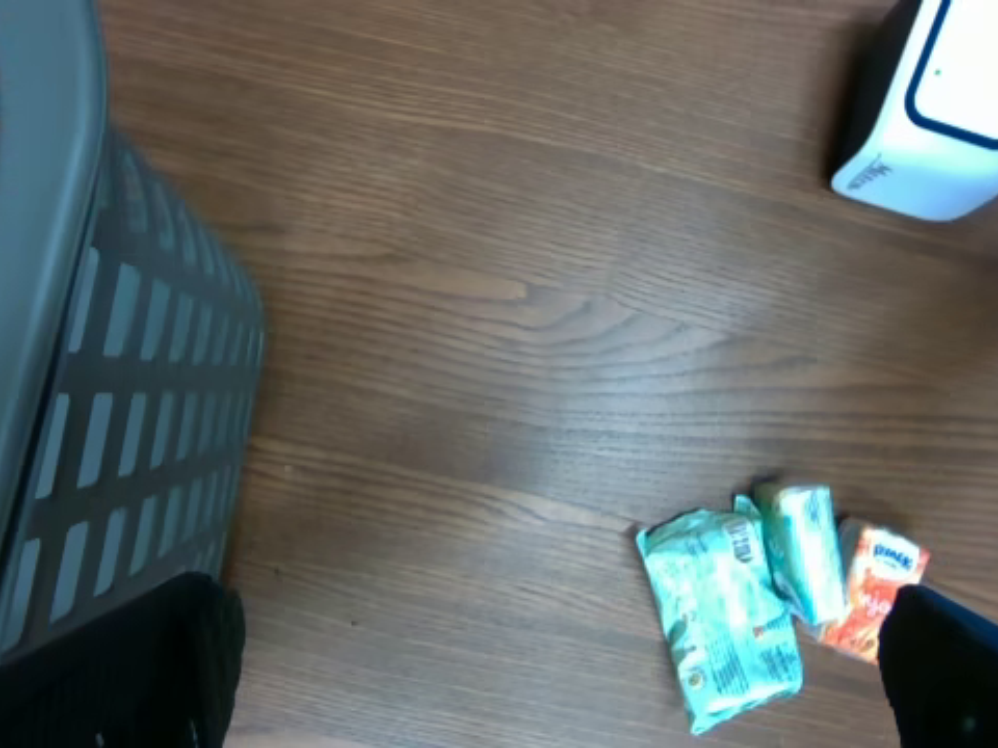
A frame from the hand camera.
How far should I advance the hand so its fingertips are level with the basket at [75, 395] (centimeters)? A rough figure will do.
about 8 cm
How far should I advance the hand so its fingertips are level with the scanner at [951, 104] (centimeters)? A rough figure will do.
about 32 cm
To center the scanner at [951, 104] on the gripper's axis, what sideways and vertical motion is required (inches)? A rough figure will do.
9 in right, 2 in up
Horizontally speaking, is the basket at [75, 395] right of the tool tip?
no
